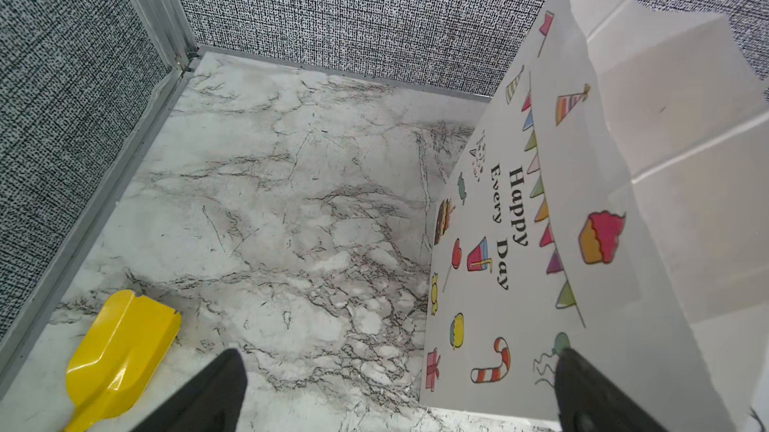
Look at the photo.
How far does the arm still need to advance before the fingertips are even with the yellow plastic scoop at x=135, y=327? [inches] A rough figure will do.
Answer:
about 6 inches
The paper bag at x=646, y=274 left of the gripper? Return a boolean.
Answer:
false
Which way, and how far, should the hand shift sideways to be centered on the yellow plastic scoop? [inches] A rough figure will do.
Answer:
9 inches left
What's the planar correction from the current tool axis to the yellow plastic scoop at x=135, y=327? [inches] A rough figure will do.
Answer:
9 inches left, 6 inches down
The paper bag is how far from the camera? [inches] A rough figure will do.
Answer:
about 4 inches
